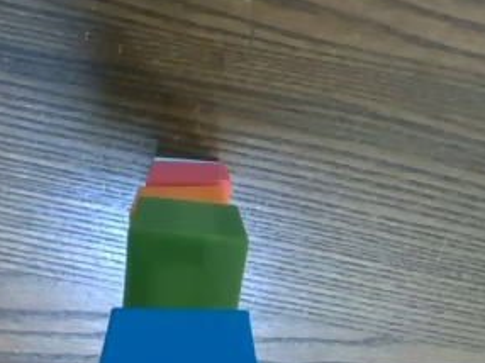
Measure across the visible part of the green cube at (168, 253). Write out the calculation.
Actual size ≈ 2.6 cm
Opposite edges: (127, 251), (244, 259)
Size in the image = √((244 - 127)² + (259 - 251)²) = 117 px
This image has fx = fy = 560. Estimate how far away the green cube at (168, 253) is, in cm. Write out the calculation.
Distance = focal length · actual size / size in the image = 560 · 2.6 / 117 = 12.4 cm
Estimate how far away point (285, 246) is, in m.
0.23
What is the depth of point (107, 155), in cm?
21.9
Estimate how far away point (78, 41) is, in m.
0.20
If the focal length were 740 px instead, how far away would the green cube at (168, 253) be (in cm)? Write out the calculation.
Distance = focal length · actual size / size in the image = 740 · 2.6 / 117 = 16.4 cm
